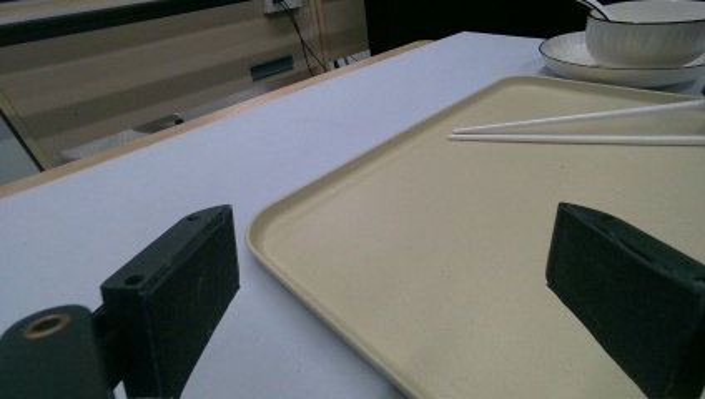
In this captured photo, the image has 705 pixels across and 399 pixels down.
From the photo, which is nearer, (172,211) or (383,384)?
(383,384)

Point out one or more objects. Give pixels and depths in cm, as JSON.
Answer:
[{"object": "bowl", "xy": [642, 34], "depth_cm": 33.5}, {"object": "chopsticks", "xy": [584, 135], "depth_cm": 30.8}]

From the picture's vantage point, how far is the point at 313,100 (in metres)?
0.460

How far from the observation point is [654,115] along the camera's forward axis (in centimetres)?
32.3

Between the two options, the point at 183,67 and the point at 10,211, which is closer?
the point at 10,211

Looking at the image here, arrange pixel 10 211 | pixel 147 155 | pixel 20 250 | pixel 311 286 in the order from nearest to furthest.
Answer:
pixel 311 286
pixel 20 250
pixel 10 211
pixel 147 155

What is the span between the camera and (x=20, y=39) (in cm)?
96.7

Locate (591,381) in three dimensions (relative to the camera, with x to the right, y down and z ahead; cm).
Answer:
(9.7, 7.4, 14.5)

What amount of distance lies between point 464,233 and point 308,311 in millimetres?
107

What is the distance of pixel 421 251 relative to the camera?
21.6cm

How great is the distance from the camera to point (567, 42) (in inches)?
17.66

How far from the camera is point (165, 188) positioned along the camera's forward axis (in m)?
0.315

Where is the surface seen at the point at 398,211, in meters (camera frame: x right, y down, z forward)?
(0.031, 0.008, 0.251)

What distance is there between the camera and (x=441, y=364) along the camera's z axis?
0.518 ft

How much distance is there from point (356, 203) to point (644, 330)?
0.202 m

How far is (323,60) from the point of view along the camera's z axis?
159.5 centimetres

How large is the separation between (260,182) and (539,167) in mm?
225

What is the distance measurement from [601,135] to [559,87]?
112 millimetres
